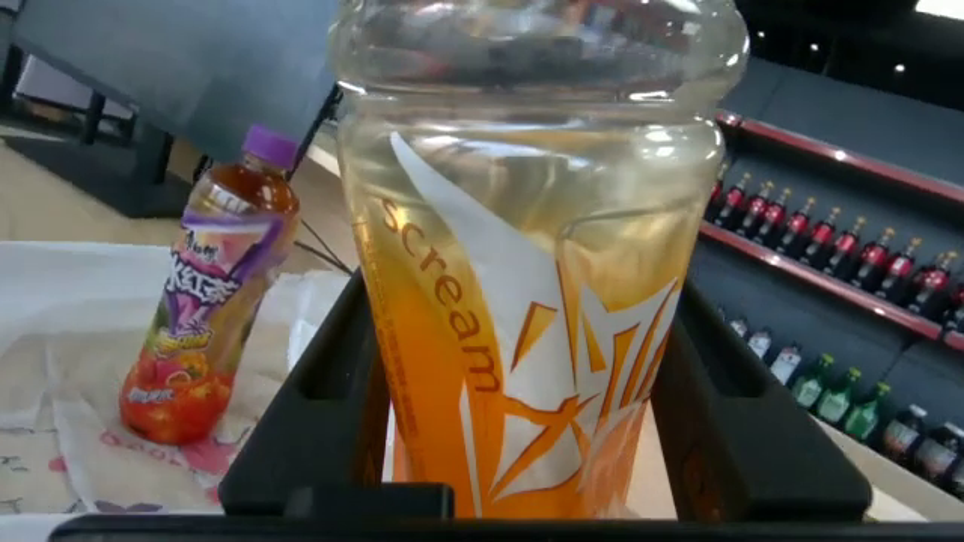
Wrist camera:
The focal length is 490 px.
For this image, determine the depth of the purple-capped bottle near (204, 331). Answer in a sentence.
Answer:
The depth of the purple-capped bottle near (204, 331) is 316 mm.
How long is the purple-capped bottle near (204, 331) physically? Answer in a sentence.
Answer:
Based on the photo, the length of the purple-capped bottle near (204, 331) is estimated at 221 mm.
